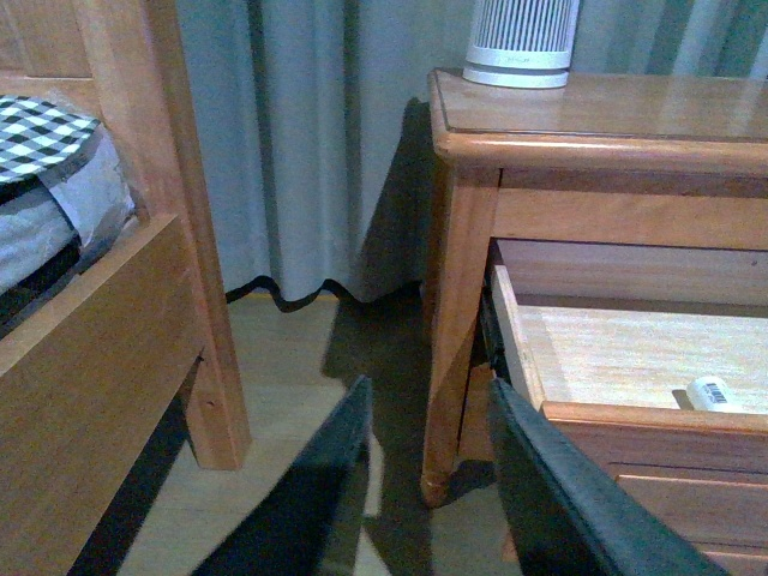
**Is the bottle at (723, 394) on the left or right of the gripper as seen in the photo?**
right

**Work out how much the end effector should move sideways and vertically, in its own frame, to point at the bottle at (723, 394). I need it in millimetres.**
236 right, 163 down

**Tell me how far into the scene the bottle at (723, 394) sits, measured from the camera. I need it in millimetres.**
341

